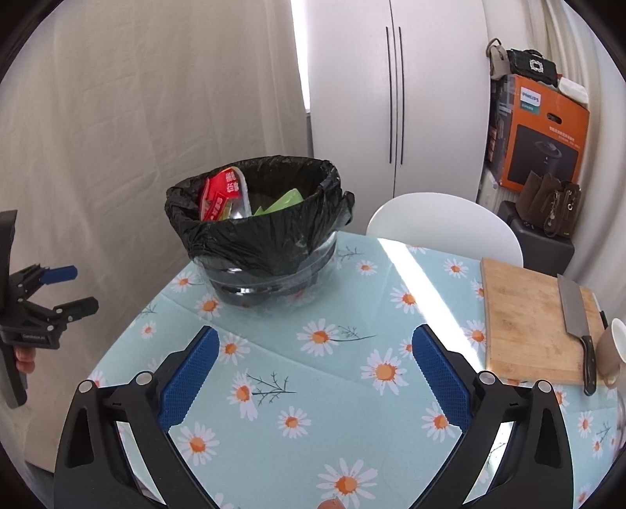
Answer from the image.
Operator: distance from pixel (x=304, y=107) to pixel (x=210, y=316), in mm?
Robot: 1252
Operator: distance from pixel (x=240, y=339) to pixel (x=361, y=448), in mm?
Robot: 229
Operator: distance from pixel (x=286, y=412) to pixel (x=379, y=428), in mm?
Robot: 113
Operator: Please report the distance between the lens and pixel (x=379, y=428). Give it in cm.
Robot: 22.2
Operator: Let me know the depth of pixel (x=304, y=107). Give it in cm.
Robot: 116.6
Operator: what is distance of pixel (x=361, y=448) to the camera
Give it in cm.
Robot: 20.6
